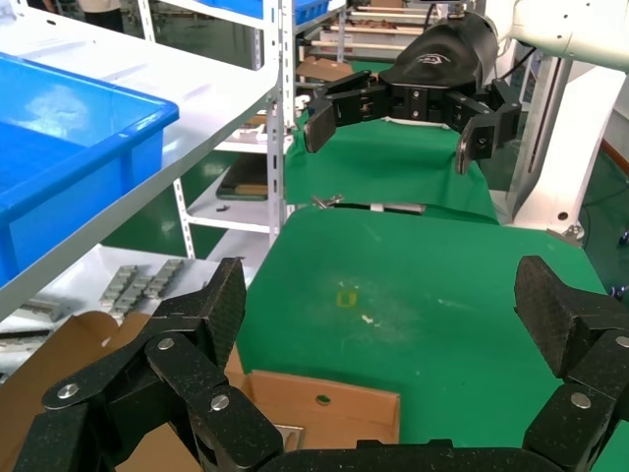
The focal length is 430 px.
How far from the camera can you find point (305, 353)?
0.585m

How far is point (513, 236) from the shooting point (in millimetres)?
824

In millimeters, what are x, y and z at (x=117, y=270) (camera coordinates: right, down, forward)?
(-405, 72, 917)

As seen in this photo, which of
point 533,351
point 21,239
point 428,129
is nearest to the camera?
point 21,239

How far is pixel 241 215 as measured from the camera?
5.578 feet

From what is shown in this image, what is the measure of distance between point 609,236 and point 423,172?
164.4cm

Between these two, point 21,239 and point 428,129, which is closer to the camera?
point 21,239

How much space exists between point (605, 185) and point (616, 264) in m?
1.022

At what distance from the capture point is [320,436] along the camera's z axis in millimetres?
480

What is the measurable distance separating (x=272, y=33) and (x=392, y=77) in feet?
1.481

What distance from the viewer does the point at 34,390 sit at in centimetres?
46.6

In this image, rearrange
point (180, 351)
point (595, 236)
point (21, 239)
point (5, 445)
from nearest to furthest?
point (180, 351)
point (21, 239)
point (5, 445)
point (595, 236)

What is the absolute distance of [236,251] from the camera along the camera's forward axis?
181.9 centimetres

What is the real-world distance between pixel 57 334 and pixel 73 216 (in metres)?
0.236

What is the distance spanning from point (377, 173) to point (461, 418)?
37.99 inches

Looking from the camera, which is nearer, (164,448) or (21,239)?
(21,239)

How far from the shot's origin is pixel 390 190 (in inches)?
54.75

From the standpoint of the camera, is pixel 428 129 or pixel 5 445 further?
pixel 428 129

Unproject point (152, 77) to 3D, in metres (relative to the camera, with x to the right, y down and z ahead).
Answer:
(-0.244, -0.242, 0.673)

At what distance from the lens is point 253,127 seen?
1.583 m

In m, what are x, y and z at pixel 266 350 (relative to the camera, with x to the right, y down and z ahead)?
(-0.064, 0.157, 0.590)

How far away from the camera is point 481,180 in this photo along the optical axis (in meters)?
1.262
